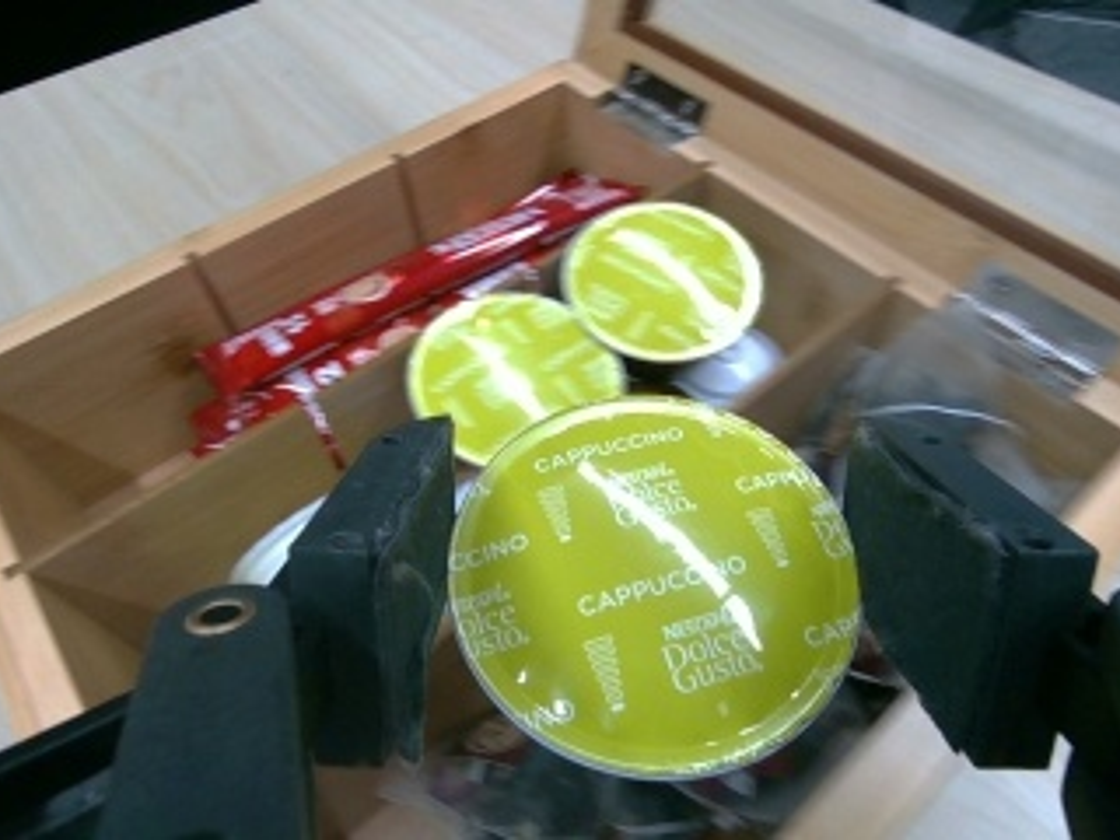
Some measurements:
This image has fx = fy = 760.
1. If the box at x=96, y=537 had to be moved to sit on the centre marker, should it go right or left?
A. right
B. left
A
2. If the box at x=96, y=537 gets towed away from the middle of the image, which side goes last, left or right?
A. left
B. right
B
